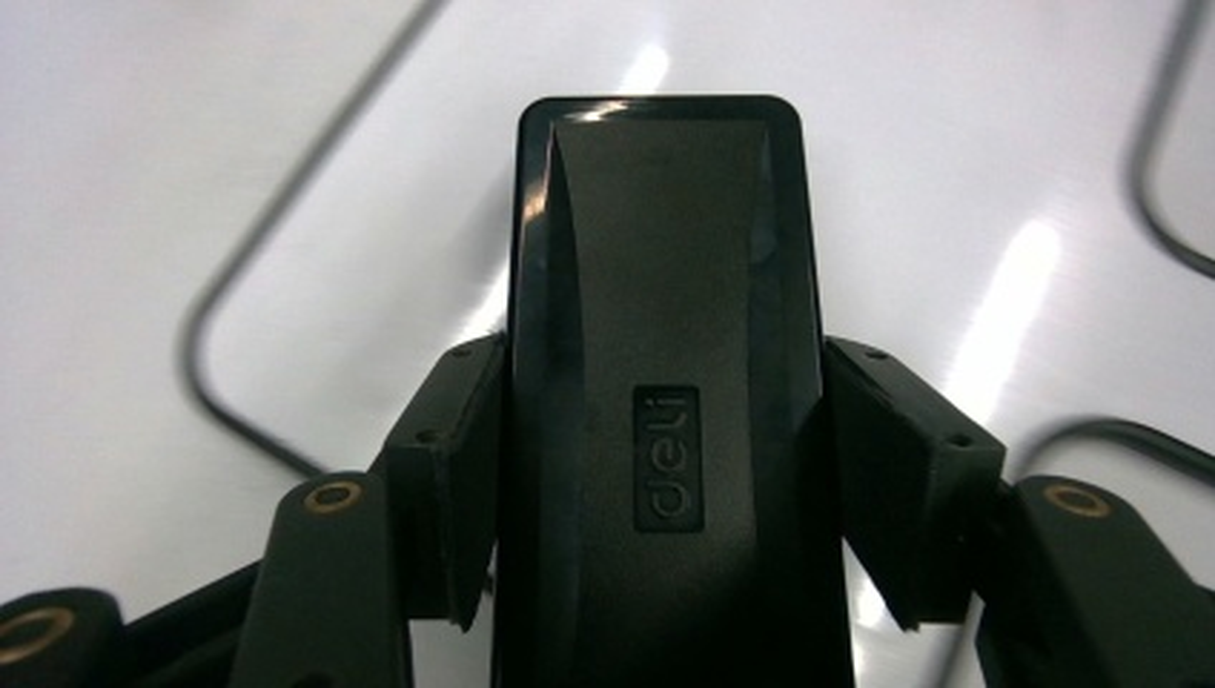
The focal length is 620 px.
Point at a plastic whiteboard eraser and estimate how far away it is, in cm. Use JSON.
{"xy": [660, 431], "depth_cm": 8.0}
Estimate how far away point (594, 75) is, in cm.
14.6
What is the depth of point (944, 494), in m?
0.064
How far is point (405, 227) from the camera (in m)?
0.138
